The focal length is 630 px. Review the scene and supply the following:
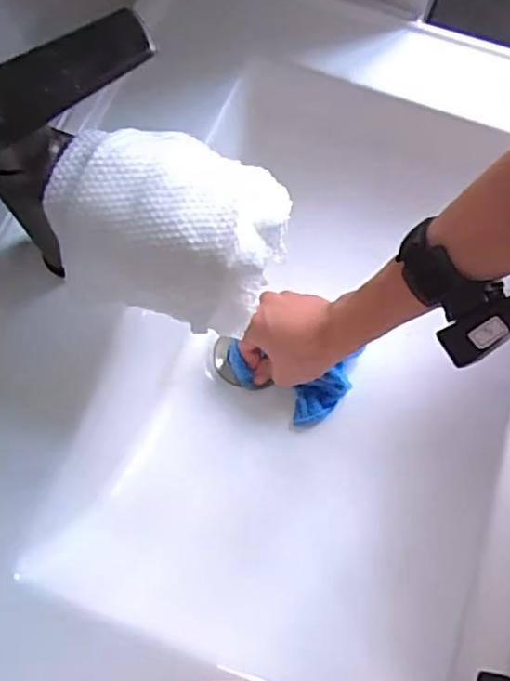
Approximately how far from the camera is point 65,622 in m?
0.412

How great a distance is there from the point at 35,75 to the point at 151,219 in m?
0.089

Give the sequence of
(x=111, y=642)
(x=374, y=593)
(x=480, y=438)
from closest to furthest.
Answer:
1. (x=111, y=642)
2. (x=374, y=593)
3. (x=480, y=438)

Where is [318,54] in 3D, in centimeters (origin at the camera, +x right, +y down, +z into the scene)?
(5.4, -24.5, 52.5)

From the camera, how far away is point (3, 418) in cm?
47.0

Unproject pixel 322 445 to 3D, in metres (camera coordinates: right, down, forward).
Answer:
(0.059, 0.091, 0.549)

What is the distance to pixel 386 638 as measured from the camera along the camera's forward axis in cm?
43.7

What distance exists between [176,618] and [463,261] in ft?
0.999

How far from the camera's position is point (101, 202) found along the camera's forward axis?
324mm

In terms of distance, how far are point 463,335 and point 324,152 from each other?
0.207m

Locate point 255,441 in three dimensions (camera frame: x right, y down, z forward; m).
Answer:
(0.001, 0.087, 0.549)

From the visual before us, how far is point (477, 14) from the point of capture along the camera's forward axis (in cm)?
93.9

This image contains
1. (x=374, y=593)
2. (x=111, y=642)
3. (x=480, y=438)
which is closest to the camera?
(x=111, y=642)

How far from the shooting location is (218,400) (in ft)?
1.847

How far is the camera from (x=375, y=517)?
1.670 feet

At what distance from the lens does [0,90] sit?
306mm

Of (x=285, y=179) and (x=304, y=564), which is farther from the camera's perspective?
(x=285, y=179)

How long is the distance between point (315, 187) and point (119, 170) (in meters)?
0.265

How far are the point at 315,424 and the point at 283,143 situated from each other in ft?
0.803

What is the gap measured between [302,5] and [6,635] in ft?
1.747

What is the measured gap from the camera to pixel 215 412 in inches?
21.93

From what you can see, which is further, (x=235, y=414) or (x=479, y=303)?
(x=235, y=414)

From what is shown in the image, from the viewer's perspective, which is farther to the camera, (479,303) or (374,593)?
(374,593)
